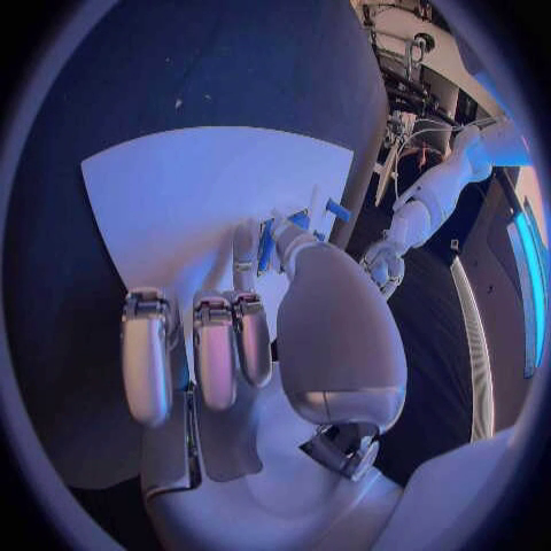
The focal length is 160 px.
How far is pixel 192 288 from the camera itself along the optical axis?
0.423 feet

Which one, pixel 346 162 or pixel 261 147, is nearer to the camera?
pixel 261 147

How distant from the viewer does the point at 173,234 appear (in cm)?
9.5

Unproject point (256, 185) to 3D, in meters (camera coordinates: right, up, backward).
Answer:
(-0.014, 0.066, -0.134)

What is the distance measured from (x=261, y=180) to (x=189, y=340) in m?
0.150

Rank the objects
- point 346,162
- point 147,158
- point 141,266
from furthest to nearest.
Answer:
point 346,162 → point 141,266 → point 147,158

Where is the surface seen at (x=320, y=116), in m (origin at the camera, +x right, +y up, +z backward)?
(0.061, 0.160, -0.151)

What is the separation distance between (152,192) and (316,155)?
19.1cm

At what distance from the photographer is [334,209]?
246mm

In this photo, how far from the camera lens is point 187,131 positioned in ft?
0.232

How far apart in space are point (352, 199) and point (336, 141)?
0.282m

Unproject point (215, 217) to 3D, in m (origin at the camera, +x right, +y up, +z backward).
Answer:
(-0.045, 0.037, -0.116)

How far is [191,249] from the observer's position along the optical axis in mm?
111

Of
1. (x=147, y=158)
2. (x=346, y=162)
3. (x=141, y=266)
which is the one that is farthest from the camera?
(x=346, y=162)

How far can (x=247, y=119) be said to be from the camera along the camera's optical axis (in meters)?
0.095

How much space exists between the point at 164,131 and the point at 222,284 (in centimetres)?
12.1

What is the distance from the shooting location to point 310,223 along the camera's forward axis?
0.247 m

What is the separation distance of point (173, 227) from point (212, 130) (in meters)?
0.059

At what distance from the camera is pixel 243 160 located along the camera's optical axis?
0.111m

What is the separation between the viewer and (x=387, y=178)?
46.72 inches

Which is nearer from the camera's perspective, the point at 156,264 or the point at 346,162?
the point at 156,264

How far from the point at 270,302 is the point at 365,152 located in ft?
1.408

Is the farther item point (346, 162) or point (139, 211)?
point (346, 162)
